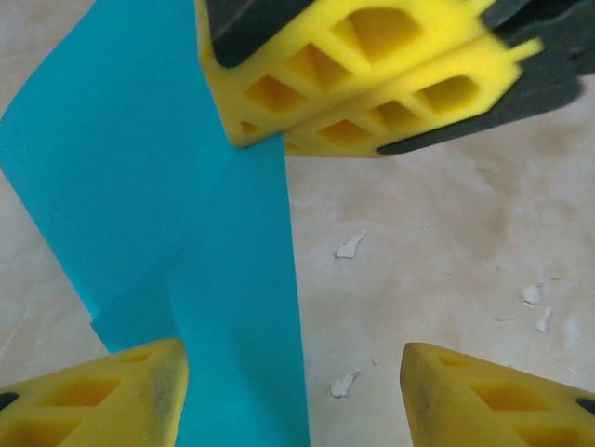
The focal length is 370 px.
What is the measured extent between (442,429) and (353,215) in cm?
9.7

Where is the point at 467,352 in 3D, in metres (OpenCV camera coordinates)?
(0.064, 0.045, 0.131)

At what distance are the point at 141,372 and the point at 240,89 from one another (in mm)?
58

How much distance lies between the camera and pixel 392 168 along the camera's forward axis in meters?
0.17

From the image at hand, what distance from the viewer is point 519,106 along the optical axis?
0.06 metres

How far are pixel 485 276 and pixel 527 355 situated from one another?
0.03m

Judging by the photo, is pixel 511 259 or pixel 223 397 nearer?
pixel 223 397

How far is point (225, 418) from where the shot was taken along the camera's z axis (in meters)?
0.12

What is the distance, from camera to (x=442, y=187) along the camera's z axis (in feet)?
0.54

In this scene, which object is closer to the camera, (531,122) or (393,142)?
(393,142)

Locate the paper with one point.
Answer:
(186, 233)

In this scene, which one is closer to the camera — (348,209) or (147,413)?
(147,413)

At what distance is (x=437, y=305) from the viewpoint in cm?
13.9

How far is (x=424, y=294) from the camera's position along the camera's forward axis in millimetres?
141

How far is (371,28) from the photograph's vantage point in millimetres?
54

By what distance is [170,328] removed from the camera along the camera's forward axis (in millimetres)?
125

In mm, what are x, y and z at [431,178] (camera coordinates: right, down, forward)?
(64, -22, 166)

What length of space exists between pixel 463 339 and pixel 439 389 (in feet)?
0.23
